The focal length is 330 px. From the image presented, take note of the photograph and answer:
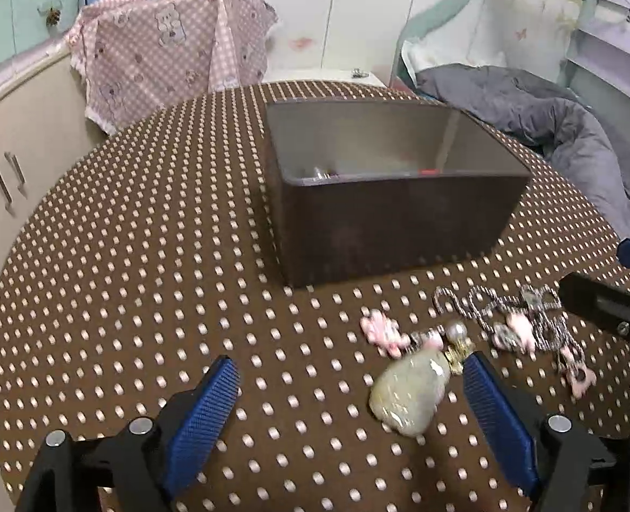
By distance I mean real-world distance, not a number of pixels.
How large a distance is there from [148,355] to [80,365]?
0.04 metres

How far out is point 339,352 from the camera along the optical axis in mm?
152

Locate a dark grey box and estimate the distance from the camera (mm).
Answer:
(391, 227), 158 mm

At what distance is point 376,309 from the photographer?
170 millimetres

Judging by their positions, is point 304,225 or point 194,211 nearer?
point 304,225

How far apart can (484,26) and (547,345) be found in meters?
1.90

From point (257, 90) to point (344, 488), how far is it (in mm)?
409

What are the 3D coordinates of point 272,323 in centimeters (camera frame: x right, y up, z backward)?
(-2.1, -3.3, -16.1)

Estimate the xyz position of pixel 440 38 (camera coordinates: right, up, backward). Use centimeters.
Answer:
(61.7, 114.5, -137.7)

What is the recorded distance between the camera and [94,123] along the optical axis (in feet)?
2.78

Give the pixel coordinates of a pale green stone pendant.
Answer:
(410, 391)

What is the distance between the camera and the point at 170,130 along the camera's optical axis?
0.30 m

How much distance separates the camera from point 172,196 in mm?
226

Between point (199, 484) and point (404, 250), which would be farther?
point (404, 250)

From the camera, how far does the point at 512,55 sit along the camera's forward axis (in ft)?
4.66

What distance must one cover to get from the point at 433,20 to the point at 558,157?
102.4 cm

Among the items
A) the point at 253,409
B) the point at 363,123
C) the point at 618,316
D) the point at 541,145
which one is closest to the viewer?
the point at 618,316

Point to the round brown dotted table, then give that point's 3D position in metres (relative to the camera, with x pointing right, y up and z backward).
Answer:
[133,286], at (-0.104, -0.016, -0.169)

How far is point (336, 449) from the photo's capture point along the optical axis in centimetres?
11.9

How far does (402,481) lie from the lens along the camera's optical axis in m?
0.11
